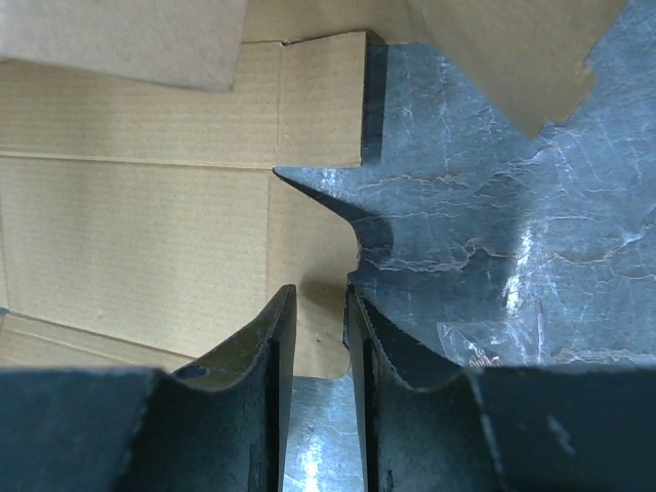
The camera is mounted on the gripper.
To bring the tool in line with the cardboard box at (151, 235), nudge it left.
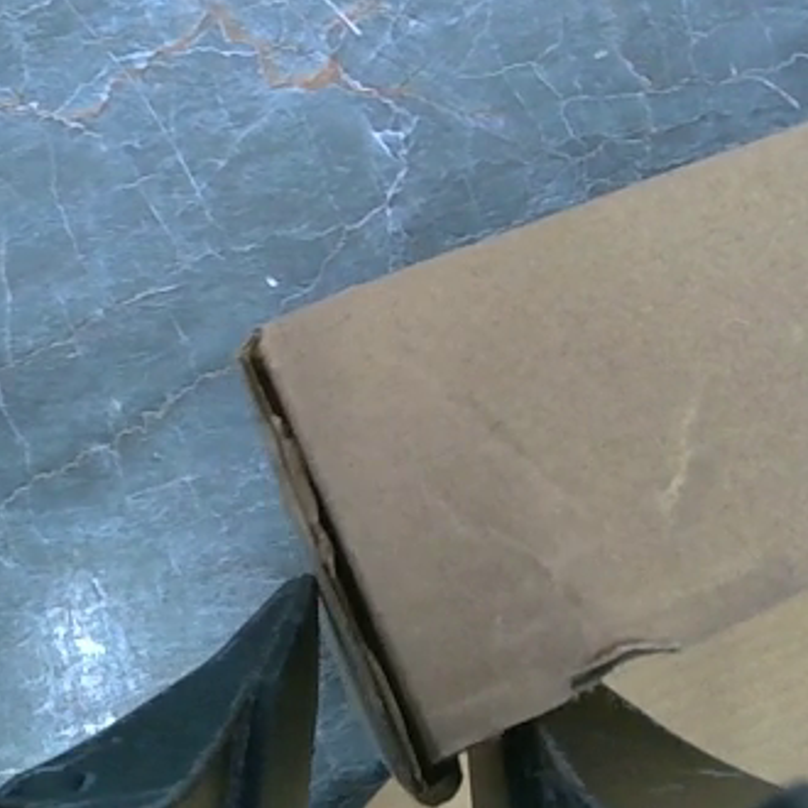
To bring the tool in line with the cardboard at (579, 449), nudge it right.
